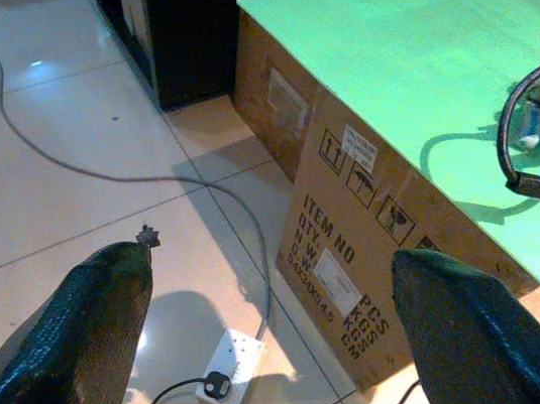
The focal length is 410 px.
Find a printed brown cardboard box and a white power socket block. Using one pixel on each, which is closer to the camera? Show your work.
Printed brown cardboard box: pixel (362, 205), depth ≈ 51.2 cm
White power socket block: pixel (237, 356), depth ≈ 72.6 cm
Depths: 51.2 < 72.6
Closer: printed brown cardboard box
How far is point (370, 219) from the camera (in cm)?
50.9
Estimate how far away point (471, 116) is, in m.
0.340
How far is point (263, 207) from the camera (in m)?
0.931
